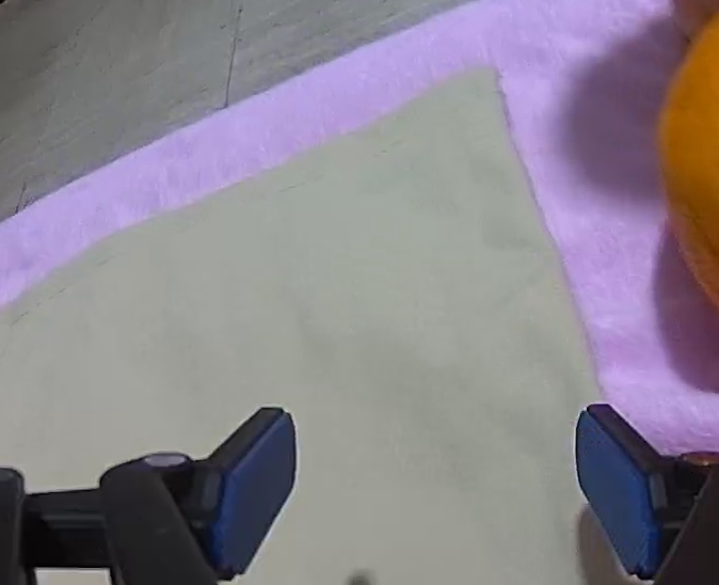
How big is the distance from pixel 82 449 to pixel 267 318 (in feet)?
0.319

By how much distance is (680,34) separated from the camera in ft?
0.885

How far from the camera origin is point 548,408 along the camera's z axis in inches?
8.40

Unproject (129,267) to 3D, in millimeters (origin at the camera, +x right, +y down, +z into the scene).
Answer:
(-103, -10, 346)

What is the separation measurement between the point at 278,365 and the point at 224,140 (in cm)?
13.6

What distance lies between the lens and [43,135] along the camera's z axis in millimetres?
1363

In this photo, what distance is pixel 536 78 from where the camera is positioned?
0.960ft

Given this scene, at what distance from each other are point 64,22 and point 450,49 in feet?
5.133

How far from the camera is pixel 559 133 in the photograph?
0.273 m

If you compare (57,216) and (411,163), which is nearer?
(411,163)

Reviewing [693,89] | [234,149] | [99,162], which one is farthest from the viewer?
[99,162]

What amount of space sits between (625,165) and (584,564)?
13.3cm

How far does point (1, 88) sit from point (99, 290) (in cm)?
150.1

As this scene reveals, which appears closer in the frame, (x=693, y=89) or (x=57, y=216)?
(x=693, y=89)

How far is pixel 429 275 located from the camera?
26.1cm

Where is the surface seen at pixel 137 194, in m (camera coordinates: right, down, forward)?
(-0.110, -0.046, 0.377)

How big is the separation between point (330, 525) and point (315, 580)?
1.8cm

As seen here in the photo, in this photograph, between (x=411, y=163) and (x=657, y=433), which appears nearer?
(x=657, y=433)

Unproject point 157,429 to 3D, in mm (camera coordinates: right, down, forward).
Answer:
(-76, 52, 290)

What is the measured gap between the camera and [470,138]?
288 mm

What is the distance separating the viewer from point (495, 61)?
308 millimetres

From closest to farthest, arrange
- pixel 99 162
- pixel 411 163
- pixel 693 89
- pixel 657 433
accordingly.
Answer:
pixel 693 89 → pixel 657 433 → pixel 411 163 → pixel 99 162

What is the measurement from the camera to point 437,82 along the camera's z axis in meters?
0.312
